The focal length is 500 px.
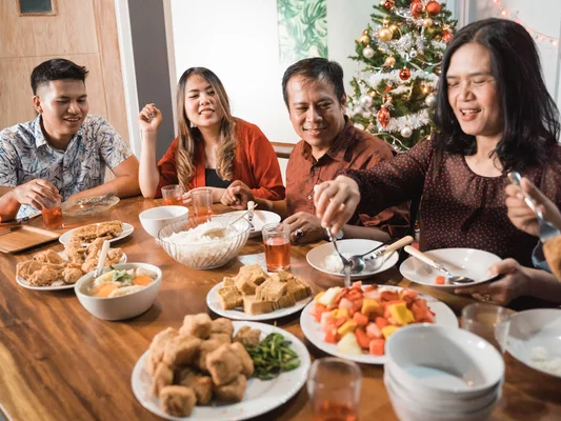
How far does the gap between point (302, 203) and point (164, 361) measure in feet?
4.86

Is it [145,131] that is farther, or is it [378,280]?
[145,131]

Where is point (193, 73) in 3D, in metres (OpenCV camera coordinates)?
(-0.46, -0.72, 2.60)

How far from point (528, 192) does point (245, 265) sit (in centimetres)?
79

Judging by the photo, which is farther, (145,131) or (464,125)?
(145,131)

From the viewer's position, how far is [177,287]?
1386 mm

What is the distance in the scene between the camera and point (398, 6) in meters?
3.88

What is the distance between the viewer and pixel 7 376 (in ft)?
3.31

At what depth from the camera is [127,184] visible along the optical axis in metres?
2.52

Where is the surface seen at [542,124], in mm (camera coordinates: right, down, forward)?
(793, -260, 1507)

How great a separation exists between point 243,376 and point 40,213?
1.78m

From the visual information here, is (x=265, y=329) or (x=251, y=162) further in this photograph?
(x=251, y=162)

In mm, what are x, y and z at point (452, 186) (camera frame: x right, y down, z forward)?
(578, -80, 1675)

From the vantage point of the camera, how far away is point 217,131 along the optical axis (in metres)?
2.73

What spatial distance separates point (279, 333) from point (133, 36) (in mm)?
3235

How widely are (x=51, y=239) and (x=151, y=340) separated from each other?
91 cm

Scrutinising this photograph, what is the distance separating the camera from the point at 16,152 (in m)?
2.51

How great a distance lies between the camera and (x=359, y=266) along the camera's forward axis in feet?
4.60

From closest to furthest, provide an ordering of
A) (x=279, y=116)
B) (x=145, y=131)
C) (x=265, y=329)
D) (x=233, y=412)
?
(x=233, y=412), (x=265, y=329), (x=145, y=131), (x=279, y=116)

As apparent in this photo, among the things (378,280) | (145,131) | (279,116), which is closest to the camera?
(378,280)

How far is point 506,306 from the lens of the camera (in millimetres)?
1267

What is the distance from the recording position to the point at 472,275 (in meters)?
1.36

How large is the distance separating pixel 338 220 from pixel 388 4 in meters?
3.01
